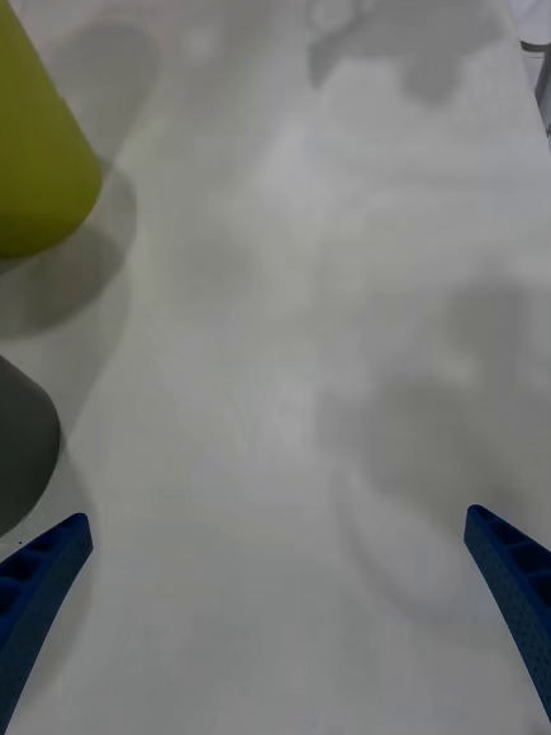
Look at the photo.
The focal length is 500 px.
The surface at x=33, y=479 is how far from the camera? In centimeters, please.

38.6 centimeters.

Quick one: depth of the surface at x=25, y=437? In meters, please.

0.373 meters.

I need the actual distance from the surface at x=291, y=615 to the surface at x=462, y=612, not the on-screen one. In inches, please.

4.2 inches.

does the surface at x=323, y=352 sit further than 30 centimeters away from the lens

Yes.

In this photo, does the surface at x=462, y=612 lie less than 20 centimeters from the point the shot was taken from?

No.

